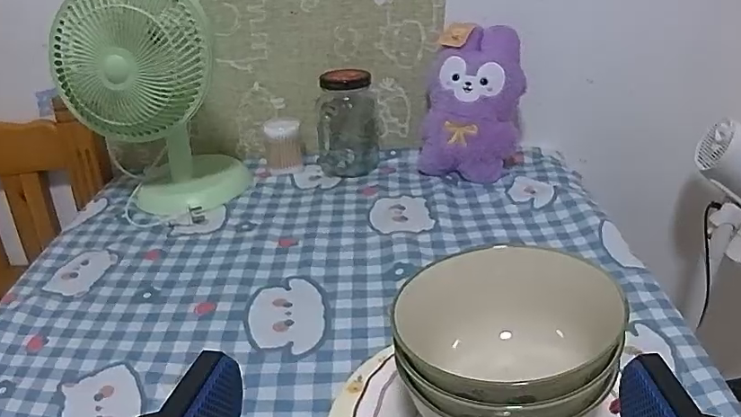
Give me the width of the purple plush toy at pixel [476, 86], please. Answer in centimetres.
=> 12.2 cm
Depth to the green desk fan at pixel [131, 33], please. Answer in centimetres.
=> 52.4 cm
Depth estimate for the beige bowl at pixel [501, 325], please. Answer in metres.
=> 0.322 m
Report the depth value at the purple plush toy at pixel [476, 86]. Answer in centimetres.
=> 72.8 cm
